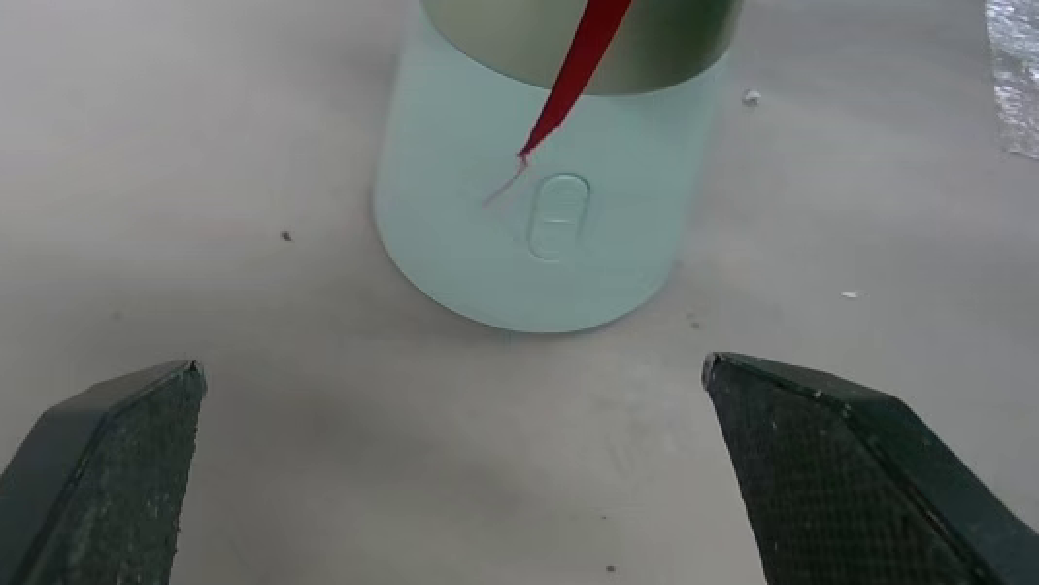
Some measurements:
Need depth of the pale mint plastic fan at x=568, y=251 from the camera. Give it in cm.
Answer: 16.4
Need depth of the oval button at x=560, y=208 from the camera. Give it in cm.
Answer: 15.6
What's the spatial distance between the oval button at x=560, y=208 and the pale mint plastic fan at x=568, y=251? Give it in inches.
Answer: 0.5
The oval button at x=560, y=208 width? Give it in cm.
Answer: 1.0
